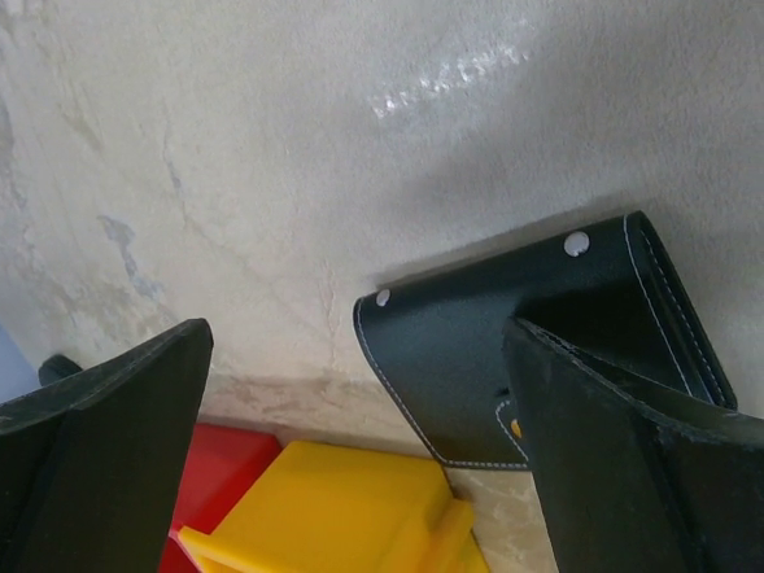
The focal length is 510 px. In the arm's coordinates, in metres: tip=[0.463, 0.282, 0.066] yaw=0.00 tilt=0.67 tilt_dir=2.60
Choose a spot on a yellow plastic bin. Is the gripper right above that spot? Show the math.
Yellow plastic bin: pixel (332, 508)
Going straight down, the gripper lands at: (418, 273)
Offset right in the picture: about -0.021 m
Offset up in the picture: about -0.119 m
Picture right, in the arm's axes = (cos(yaw), sin(yaw)) = (cos(0.00), sin(0.00)) = (1.000, 0.000)
Picture up, in the arm's axes = (-sin(yaw), cos(yaw)) = (0.000, 1.000)
Move = offset right * picture right + offset up * picture up = -0.021 * (1.000, 0.000) + (-0.119) * (0.000, 1.000) = (-0.021, -0.119) m
Target = tip + move = (0.463, 0.282) + (-0.021, -0.119) = (0.442, 0.163) m
Distance to move = sqrt((-0.021)^2 + (-0.119)^2) = 0.121 m
Lined up (within 0.02 m)? 0.121 >= 0.02, so no
